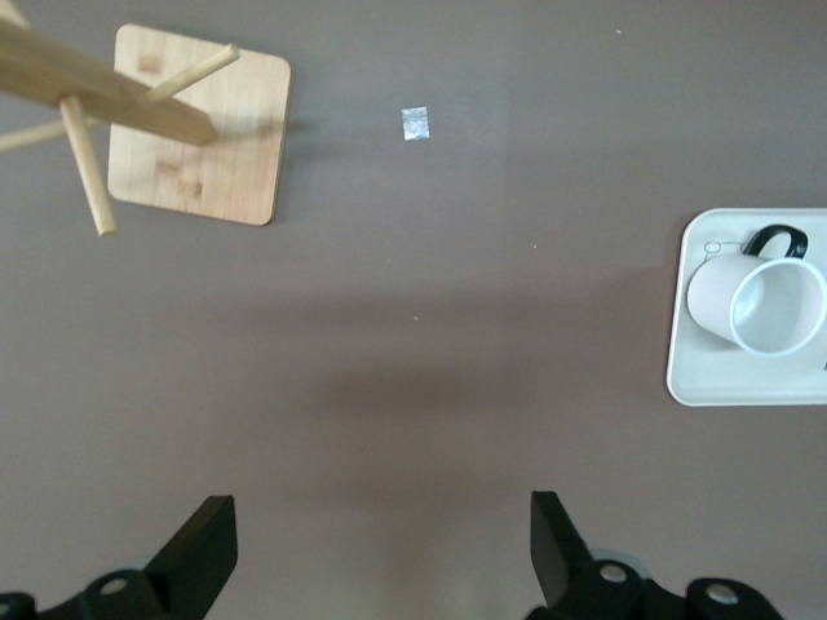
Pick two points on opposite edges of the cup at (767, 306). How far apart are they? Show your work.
Actual size ~ 10.8 cm
Edge pixels: (736, 254), (794, 352)
Size in the image = sqrt((794 - 736)**2 + (352 - 254)**2) = 114 px
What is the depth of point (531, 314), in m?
0.540
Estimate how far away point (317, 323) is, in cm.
53.2
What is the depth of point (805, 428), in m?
0.585
